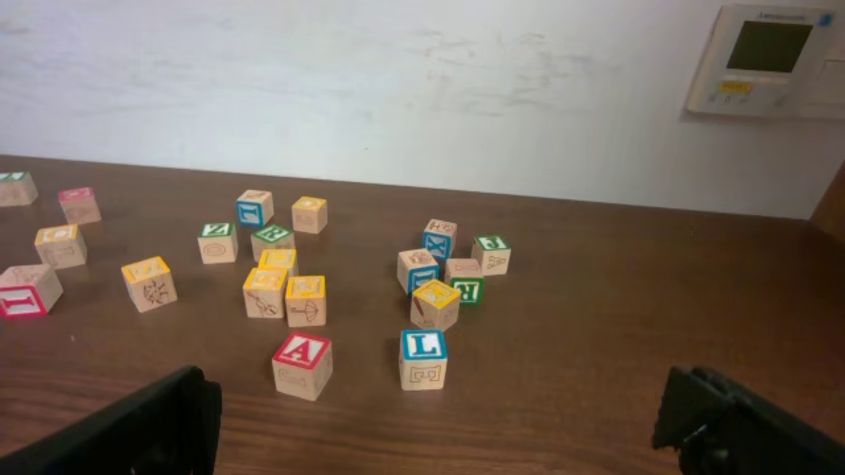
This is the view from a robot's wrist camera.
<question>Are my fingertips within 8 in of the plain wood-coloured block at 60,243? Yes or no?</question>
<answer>no</answer>
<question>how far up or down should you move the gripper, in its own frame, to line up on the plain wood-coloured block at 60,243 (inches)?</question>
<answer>down by 3.9 in</answer>
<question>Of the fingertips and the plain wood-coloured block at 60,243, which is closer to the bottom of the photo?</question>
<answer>the fingertips</answer>
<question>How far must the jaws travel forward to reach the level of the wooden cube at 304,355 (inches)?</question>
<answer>6.1 in</answer>
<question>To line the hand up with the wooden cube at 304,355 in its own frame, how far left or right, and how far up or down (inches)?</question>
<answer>left by 3.0 in, down by 4.7 in</answer>
